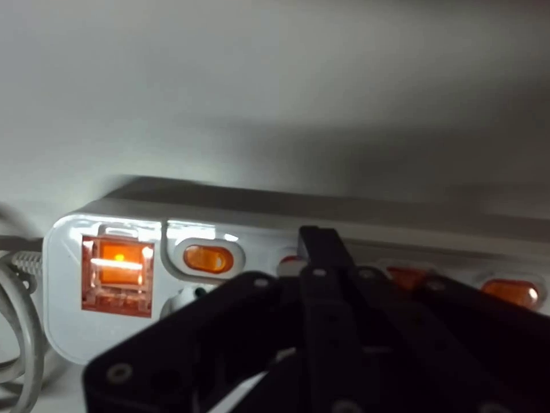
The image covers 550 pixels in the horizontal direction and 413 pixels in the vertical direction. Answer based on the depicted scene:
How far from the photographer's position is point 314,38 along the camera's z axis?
0.616 feet

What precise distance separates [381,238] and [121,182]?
12.5 centimetres

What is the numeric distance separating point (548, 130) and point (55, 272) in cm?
22.6

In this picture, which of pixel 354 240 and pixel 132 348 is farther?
pixel 354 240

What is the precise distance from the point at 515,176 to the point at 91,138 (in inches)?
7.80

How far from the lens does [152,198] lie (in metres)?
0.205

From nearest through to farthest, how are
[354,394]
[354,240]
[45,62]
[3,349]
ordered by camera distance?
[354,394]
[354,240]
[45,62]
[3,349]

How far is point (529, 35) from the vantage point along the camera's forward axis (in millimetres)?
185

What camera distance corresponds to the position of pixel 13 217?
0.209 m

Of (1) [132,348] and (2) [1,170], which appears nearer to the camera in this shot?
(1) [132,348]

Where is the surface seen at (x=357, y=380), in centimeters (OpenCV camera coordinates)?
(1.5, 3.1, 7.7)

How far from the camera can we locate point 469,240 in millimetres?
179

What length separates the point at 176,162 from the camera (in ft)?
0.658

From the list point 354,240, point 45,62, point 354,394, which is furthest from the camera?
point 45,62

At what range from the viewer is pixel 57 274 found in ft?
0.593

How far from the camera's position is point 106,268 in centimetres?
17.8

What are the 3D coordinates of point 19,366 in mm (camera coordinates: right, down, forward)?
(-139, 87, 220)

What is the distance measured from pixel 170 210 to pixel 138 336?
9.6 centimetres

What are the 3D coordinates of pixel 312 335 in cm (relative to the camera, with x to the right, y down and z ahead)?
(0.8, 2.8, 9.3)

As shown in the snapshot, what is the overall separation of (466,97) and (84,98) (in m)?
0.175

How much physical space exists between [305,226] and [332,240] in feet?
0.056

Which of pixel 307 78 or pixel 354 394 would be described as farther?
pixel 307 78

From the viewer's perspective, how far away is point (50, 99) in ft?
0.643
